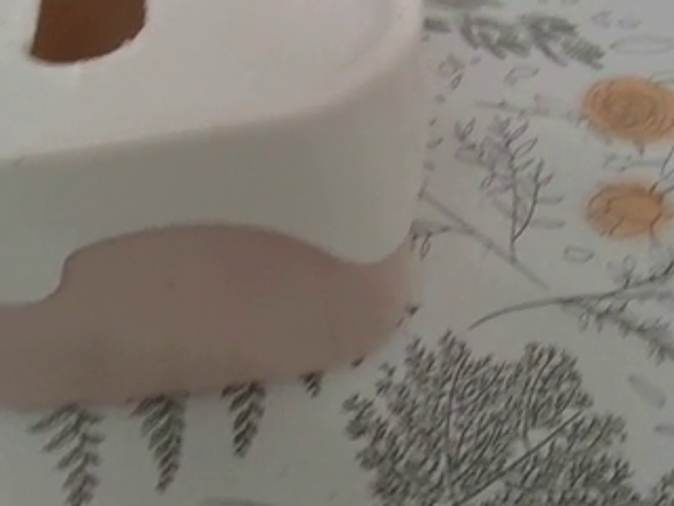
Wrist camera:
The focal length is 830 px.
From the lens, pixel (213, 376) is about 191 millimeters away.
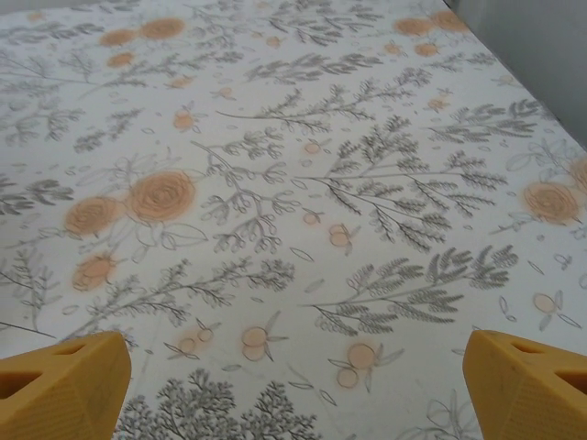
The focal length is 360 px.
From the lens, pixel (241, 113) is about 256 millimeters away.
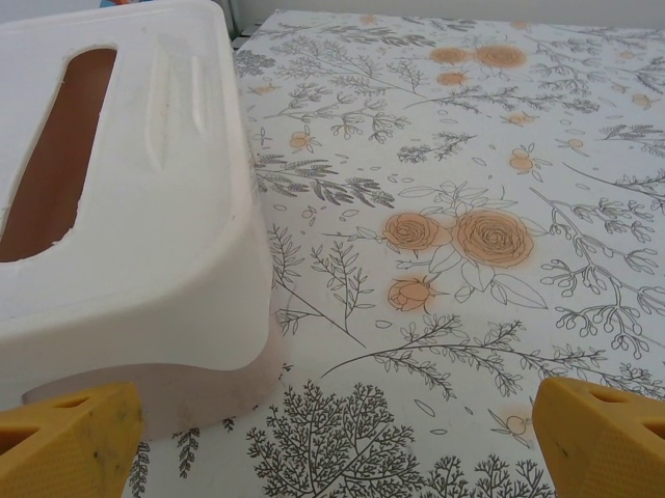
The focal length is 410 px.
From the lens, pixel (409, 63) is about 335 millimeters away.
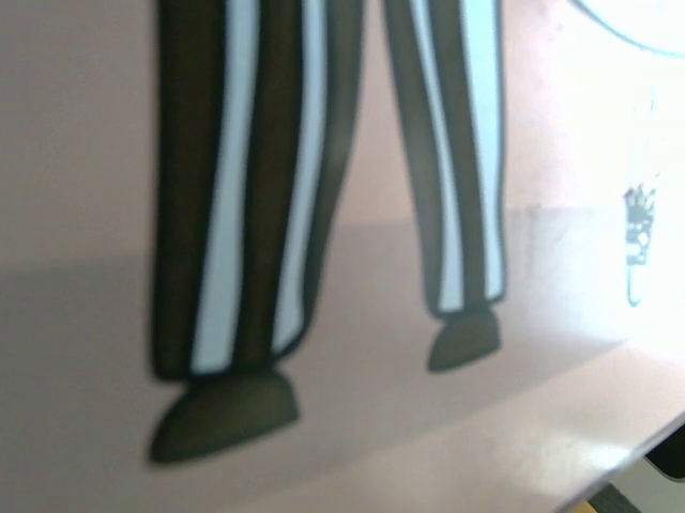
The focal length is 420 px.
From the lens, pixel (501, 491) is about 56 millimeters away.
